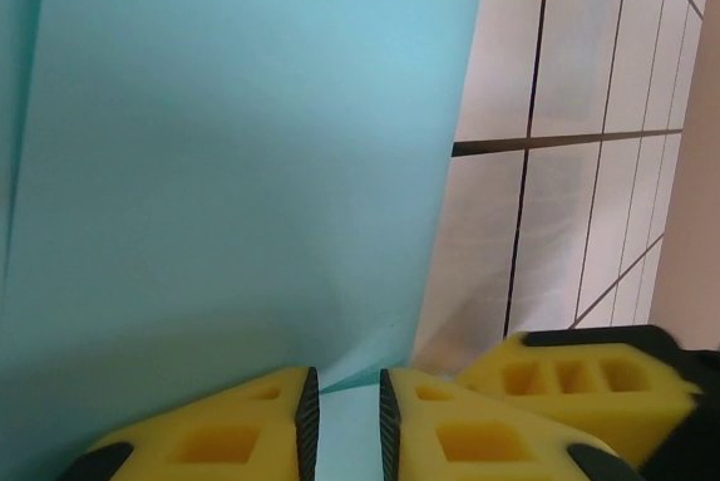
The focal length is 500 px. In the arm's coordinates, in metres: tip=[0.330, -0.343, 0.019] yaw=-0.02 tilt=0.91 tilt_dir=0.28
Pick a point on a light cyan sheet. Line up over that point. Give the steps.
Light cyan sheet: pixel (245, 96)
Where the gripper would land: (308, 370)
Gap right in the image ≈ -0.013 m
Gap up in the image ≈ 0.054 m
Image right, in the arm's axes = (cos(yaw), sin(yaw)) = (cos(-0.02), sin(-0.02)) = (1.000, -0.020)
Image up, in the arm's axes = (-sin(yaw), cos(yaw)) = (0.020, 1.000)
Move = gap right × image right + gap up × image up = -0.013 × (1.000, -0.020) + 0.054 × (0.020, 1.000) = (-0.012, 0.054) m
Goal = tip + move = (0.330, -0.343) + (-0.012, 0.054) = (0.318, -0.289) m
Distance to move = √((-0.012)² + 0.054²) = 0.055 m
Lined up already (within 0.02 m)? 0.055 ≥ 0.02, so no
